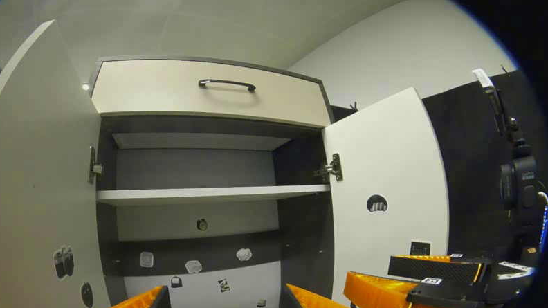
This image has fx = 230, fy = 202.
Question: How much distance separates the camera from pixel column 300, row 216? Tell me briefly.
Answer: About 567 mm.

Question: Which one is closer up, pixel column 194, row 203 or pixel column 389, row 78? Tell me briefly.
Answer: Pixel column 194, row 203 is nearer the lens.

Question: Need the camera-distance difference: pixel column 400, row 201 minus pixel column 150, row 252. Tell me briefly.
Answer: About -106 mm.

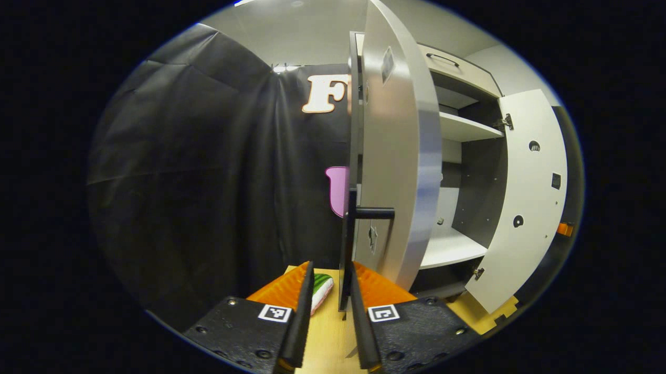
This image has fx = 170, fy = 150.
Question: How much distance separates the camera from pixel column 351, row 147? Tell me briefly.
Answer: About 301 mm.

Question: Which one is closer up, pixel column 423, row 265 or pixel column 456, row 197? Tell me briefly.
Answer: Pixel column 423, row 265 is nearer the lens.

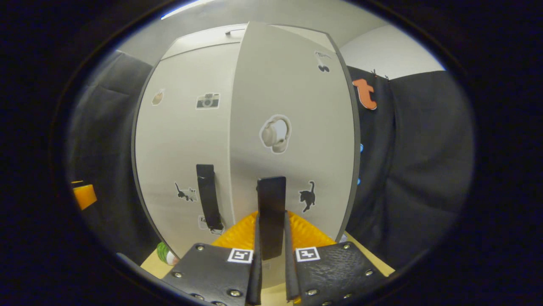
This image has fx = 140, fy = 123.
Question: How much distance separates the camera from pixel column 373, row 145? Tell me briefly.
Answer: About 925 mm.

